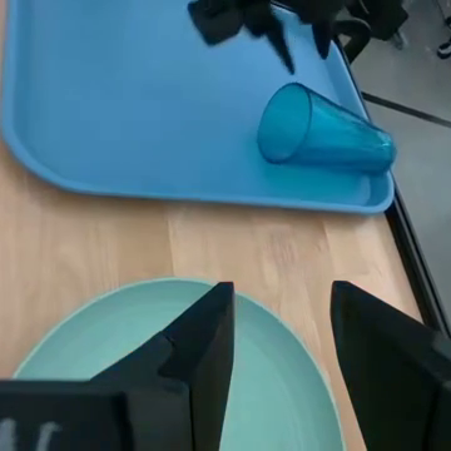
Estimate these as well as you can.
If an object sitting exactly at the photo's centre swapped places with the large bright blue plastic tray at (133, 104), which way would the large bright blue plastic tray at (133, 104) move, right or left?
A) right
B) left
A) right
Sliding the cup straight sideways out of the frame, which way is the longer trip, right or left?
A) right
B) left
B) left
